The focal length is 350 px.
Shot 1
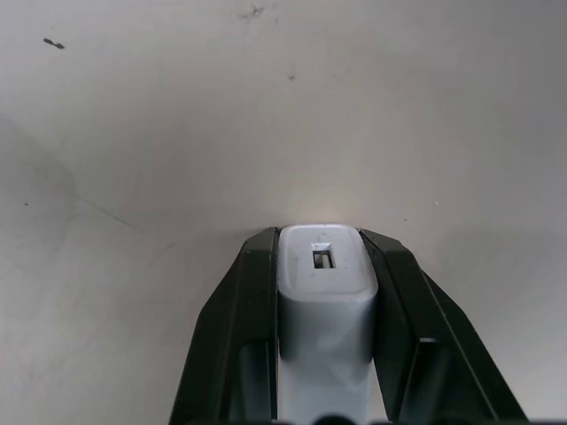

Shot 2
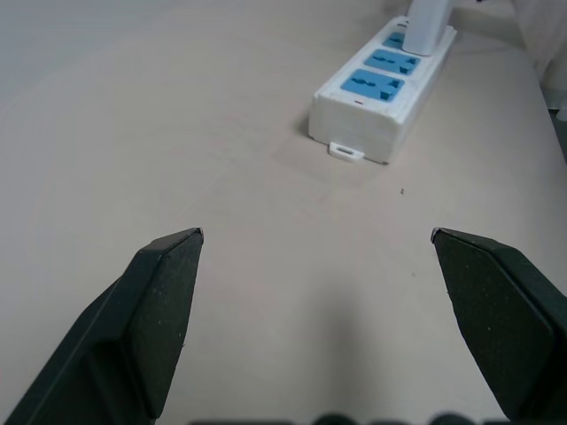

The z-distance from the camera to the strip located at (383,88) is 21 centimetres.
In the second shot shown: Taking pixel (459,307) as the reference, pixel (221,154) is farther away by 13 centimetres.
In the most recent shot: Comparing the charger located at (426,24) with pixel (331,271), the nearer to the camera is pixel (331,271).
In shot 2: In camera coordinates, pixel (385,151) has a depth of 20 centimetres.
